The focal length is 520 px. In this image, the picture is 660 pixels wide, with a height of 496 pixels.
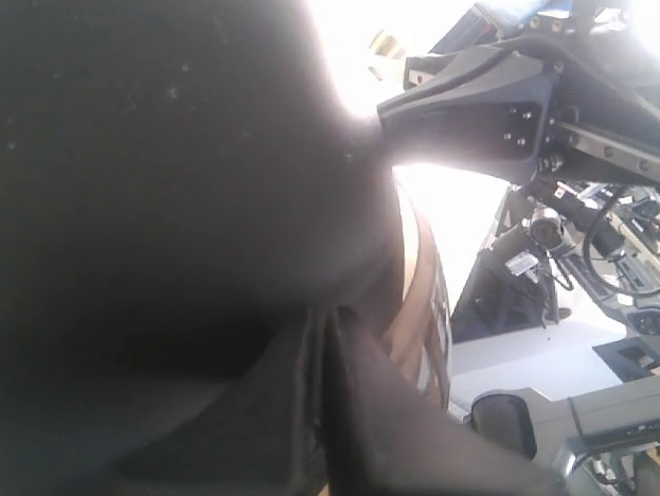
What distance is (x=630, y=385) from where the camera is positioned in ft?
1.831

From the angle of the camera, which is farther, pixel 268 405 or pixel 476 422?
pixel 476 422

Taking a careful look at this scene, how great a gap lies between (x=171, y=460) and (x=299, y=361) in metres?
0.035

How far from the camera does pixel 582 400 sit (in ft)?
1.853

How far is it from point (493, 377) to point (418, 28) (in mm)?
1284

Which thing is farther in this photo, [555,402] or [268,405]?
[555,402]

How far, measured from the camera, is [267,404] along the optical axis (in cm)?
7.5

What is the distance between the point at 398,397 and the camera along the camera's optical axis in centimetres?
7.9

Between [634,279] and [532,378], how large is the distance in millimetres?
334

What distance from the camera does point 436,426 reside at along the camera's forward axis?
0.232 feet

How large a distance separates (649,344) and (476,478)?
1398 millimetres

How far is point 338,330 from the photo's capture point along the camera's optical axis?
104 mm

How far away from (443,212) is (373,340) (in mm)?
1127

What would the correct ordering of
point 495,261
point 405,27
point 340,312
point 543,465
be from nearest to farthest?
1. point 340,312
2. point 543,465
3. point 495,261
4. point 405,27

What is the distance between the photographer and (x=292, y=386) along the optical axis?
81 millimetres

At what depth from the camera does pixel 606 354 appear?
1297mm

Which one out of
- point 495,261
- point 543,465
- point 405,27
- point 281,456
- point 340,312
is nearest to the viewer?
point 281,456

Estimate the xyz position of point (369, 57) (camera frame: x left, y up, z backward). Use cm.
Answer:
(-10.4, 50.6, -137.0)

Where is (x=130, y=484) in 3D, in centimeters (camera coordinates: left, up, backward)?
(1.9, -2.3, -5.1)

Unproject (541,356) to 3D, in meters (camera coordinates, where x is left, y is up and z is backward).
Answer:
(-0.526, -0.268, -1.321)

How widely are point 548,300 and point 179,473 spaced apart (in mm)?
1365

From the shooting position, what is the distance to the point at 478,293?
136.8 centimetres

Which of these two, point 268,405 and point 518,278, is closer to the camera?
point 268,405
